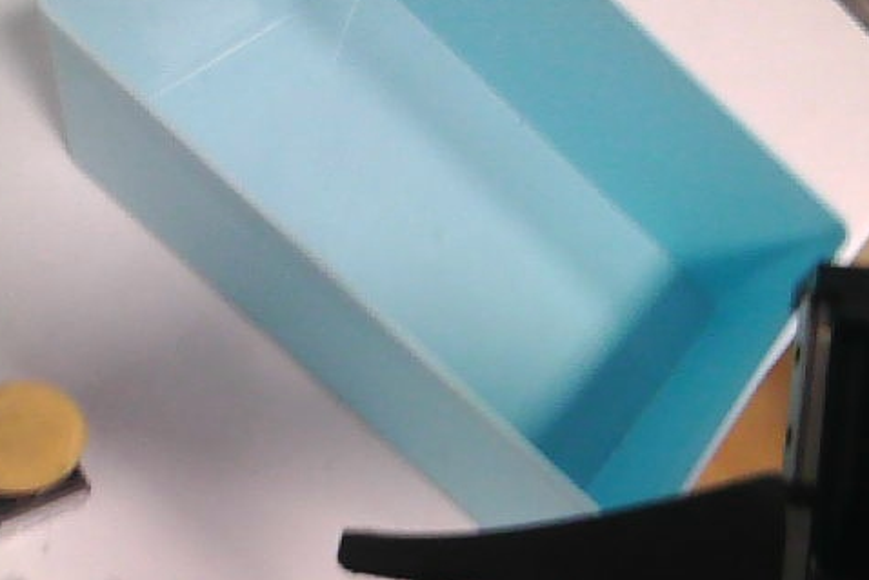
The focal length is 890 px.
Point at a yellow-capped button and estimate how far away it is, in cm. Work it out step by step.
Pixel: (22, 433)
Opposite edges: (20, 380), (20, 493)
Apparent span = 493 − 380 = 113 px
Real span ≈ 3.9 cm
Distance = focal length × real span / apparent span = 890 × 3.9 / 113 = 30.7 cm
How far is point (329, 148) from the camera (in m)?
0.45
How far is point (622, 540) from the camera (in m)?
0.15
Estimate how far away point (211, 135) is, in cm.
42.3
